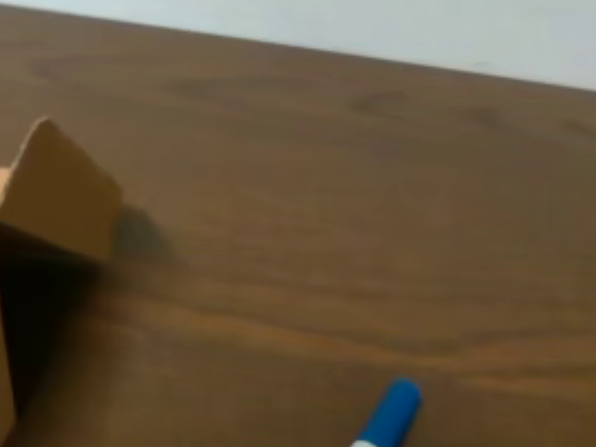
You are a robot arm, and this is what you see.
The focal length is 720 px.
What's the z-distance of the surface at (594, 290) from the camera, in mm? Just the number.
Answer:
388
Guess how far the surface at (54, 7) is from the lens. In mm, please. Just the number.
Answer:
598
What distance is the surface at (227, 14) from the camera at, in mm? Just the number.
Answer:
585
Roughly how far is the surface at (87, 417) from the surface at (100, 111) in the actual scene, in mm? Just the number.
Answer:
248
